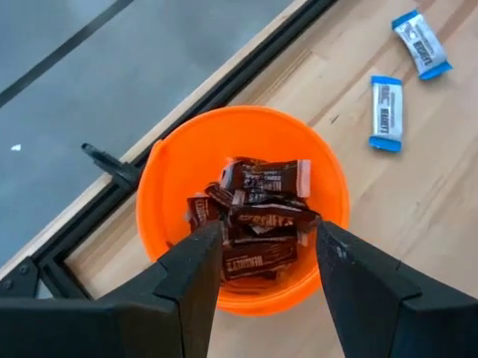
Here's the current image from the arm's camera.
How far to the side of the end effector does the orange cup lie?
0.4 in left

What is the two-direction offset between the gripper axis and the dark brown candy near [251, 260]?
0.1 in left / 4.1 in down

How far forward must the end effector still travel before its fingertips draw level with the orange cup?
approx. 6.6 in

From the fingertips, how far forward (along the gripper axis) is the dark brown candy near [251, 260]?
approx. 5.7 in

